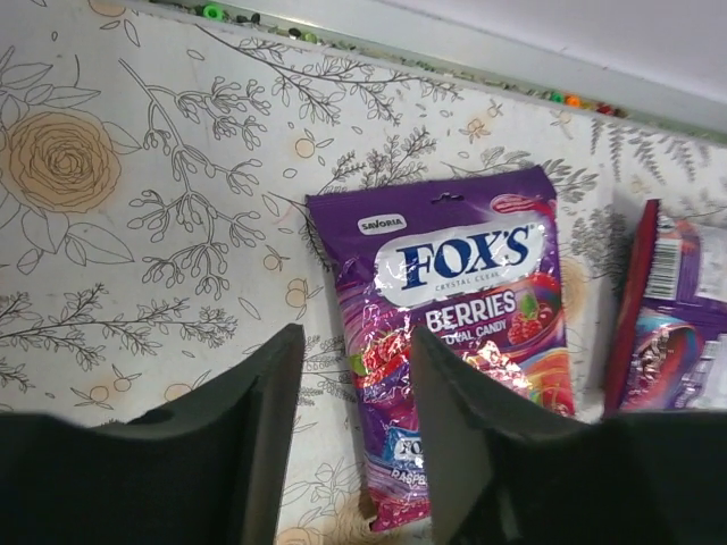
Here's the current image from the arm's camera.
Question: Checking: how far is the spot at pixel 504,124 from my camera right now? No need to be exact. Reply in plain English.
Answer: The camera is separated from the spot at pixel 504,124 by 24 centimetres.

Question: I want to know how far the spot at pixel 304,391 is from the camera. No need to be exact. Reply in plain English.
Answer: The spot at pixel 304,391 appears at a camera distance of 21 centimetres.

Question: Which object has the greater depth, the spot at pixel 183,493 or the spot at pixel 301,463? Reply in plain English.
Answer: Of the spot at pixel 183,493 and the spot at pixel 301,463, the one farther from the camera is the spot at pixel 301,463.

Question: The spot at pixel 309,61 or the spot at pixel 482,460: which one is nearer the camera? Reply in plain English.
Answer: Between the spot at pixel 309,61 and the spot at pixel 482,460, the one closer to the camera is the spot at pixel 482,460.

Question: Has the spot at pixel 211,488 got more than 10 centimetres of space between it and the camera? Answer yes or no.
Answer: no

